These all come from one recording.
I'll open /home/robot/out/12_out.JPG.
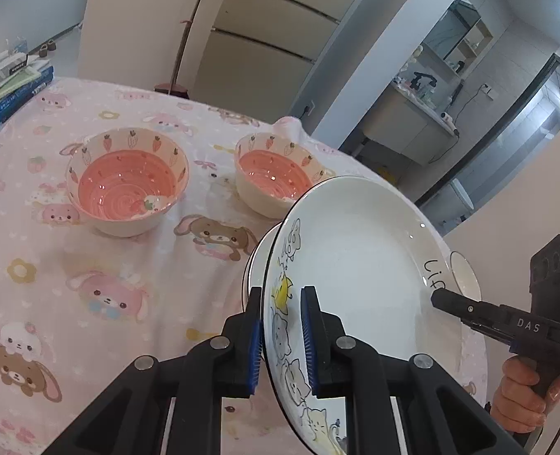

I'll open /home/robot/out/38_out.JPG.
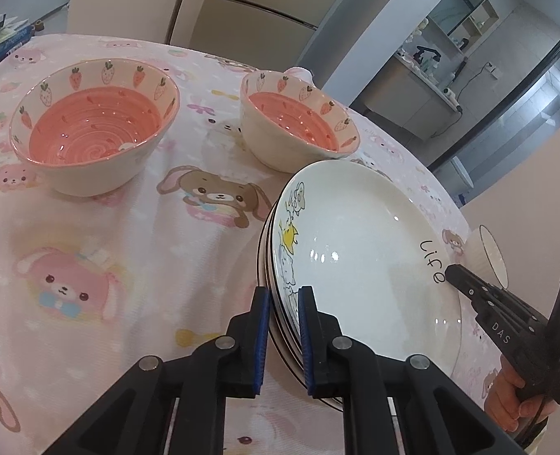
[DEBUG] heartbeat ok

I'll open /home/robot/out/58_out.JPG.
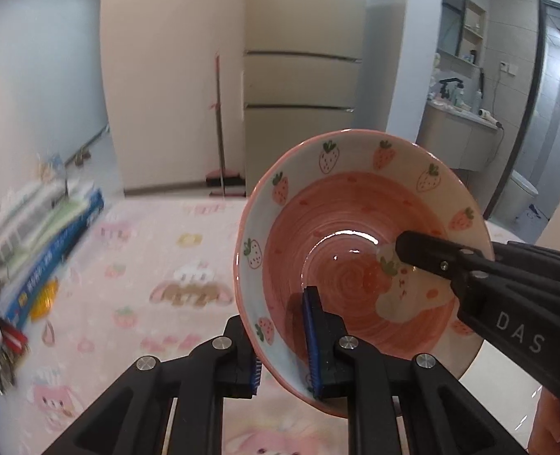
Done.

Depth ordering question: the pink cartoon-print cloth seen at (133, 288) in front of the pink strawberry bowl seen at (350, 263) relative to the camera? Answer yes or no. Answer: no
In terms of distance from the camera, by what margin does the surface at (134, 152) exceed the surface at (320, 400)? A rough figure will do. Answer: 1398 millimeters
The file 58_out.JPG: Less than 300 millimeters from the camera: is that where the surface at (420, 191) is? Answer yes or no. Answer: yes
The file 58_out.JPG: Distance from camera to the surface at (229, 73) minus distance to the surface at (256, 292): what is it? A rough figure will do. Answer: 1027 millimeters
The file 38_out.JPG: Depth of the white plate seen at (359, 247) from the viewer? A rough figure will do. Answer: 209 millimeters
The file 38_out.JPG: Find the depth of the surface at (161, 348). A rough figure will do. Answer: 117 millimeters
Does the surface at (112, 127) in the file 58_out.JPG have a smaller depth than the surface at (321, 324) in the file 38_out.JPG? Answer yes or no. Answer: no
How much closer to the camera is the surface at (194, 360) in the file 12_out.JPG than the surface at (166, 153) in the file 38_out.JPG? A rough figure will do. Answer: 119 millimeters
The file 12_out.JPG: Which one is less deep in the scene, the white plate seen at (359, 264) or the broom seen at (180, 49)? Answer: the white plate
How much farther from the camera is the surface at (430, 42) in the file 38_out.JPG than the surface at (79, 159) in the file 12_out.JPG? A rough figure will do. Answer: 1106 millimeters
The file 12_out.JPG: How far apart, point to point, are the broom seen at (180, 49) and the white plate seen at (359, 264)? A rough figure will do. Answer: 1418 millimeters
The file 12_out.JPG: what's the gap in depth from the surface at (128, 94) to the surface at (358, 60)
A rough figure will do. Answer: 775 millimeters
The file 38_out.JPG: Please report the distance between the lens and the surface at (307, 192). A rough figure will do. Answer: 180 millimeters
